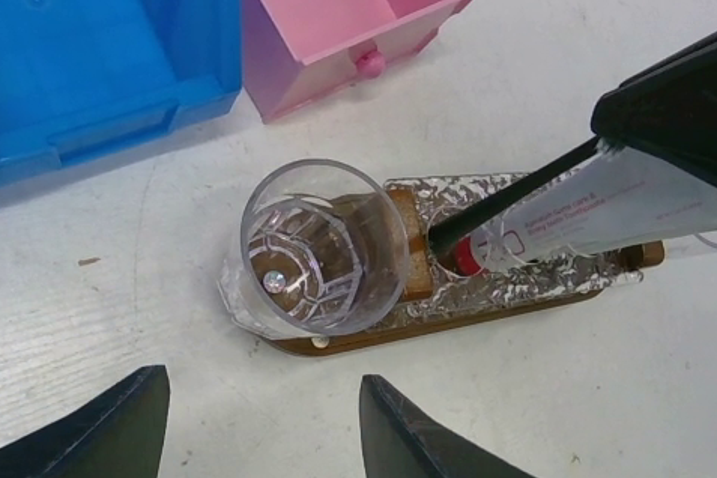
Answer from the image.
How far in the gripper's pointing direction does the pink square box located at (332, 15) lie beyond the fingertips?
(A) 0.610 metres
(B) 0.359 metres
B
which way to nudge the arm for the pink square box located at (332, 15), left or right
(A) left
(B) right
B
